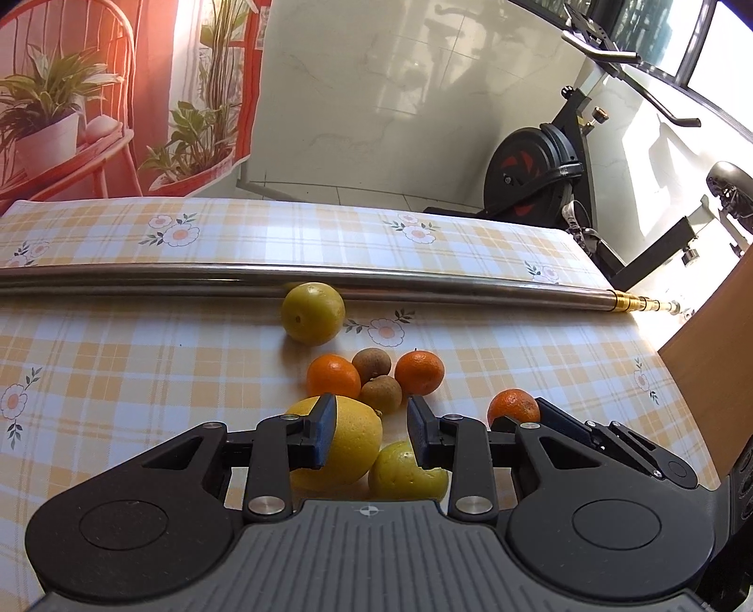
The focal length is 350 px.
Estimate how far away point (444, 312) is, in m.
0.33
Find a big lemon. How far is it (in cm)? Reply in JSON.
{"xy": [353, 447], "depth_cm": 17.6}
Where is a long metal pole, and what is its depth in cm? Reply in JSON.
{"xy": [188, 278], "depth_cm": 25.3}
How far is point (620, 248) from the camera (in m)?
1.00
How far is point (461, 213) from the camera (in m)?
1.42
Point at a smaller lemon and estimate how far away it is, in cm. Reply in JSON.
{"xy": [400, 476], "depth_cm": 18.0}
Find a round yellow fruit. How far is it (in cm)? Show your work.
Location: (313, 313)
Opposite edges: (280, 314), (345, 314)
Size in the image = 345 - 280 = 65 px
Actual size ≈ 4.7 cm
Depth = focal length * actual size / size in the image = 350 * 4.7 / 65 = 25.3 cm
